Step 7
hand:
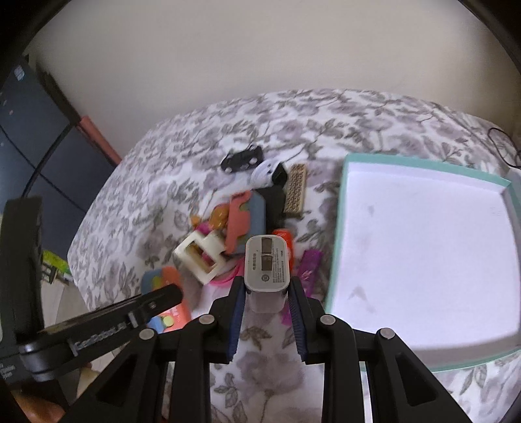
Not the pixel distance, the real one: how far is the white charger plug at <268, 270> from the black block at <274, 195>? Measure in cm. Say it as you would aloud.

Thirteen centimetres.

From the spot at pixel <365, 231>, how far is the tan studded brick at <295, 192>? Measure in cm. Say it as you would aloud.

Nine centimetres.

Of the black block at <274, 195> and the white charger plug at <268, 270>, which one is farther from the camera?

The black block.

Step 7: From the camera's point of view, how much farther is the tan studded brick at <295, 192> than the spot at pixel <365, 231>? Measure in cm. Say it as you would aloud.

Four centimetres.

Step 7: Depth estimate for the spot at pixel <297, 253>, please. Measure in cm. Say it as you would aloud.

Twenty-one centimetres.

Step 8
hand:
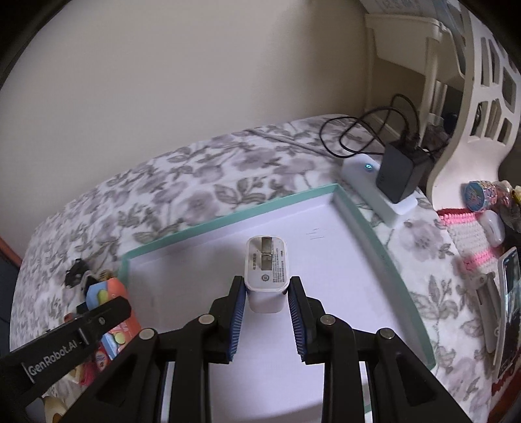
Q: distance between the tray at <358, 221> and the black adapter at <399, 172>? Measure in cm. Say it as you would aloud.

Seven centimetres.

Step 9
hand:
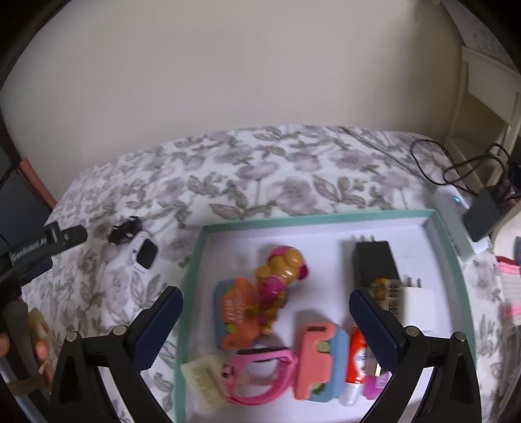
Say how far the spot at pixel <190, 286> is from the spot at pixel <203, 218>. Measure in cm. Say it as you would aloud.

Eleven centimetres.

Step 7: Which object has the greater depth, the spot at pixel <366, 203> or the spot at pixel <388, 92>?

The spot at pixel <388, 92>.

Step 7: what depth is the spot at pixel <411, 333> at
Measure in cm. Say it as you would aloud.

Thirteen centimetres.

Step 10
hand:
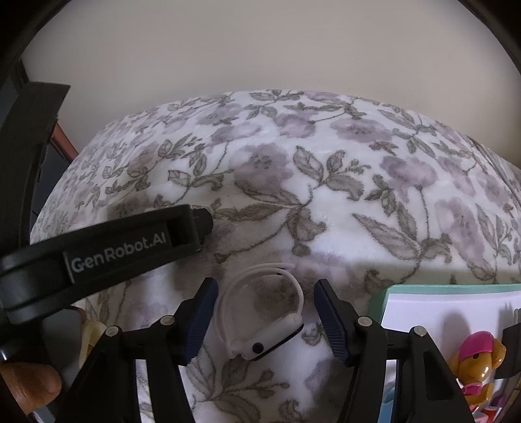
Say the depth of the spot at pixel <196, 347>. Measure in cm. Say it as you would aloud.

Seven centimetres.

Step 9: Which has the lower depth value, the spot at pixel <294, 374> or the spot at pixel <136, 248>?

The spot at pixel <294, 374>.

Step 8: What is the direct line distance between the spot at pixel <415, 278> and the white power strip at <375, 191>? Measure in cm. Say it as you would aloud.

Eleven centimetres.

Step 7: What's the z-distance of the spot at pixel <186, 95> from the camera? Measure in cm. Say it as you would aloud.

Fifty-six centimetres.

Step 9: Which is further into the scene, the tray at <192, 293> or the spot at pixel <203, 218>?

The spot at pixel <203, 218>.

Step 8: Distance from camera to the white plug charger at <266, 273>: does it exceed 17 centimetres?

No.

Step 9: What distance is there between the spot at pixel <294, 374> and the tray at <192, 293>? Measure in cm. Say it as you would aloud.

Twelve centimetres.

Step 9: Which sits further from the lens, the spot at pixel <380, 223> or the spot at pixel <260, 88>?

The spot at pixel <260, 88>.

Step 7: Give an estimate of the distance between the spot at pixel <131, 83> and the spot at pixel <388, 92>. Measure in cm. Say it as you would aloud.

Ninety-seven centimetres.

